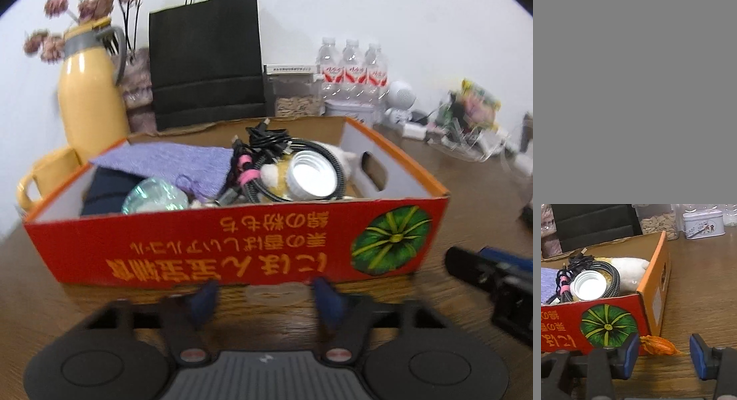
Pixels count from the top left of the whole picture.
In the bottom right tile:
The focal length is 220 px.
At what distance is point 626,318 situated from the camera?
0.618ft

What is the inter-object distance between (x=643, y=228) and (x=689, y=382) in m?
0.477

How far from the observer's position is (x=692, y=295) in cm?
29.1

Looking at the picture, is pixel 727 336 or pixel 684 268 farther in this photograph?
pixel 684 268

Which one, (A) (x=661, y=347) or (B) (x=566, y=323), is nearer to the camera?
(A) (x=661, y=347)

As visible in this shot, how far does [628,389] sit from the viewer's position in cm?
18.2

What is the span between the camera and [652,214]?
542 mm

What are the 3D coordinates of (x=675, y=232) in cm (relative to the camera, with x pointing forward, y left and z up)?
(55.6, -9.5, 18.6)

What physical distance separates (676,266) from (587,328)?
245mm

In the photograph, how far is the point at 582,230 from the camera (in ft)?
2.016

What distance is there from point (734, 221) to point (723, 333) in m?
0.499

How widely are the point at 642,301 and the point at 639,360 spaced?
0.066 metres

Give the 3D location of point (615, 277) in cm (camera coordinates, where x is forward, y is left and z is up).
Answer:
(26.9, 3.0, 3.0)

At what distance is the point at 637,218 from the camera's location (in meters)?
0.580

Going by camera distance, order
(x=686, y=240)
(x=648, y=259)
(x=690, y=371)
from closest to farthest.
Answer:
(x=690, y=371) < (x=648, y=259) < (x=686, y=240)

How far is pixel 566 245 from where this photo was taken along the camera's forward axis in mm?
653

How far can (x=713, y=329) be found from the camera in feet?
0.726

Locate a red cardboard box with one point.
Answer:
(556, 323)
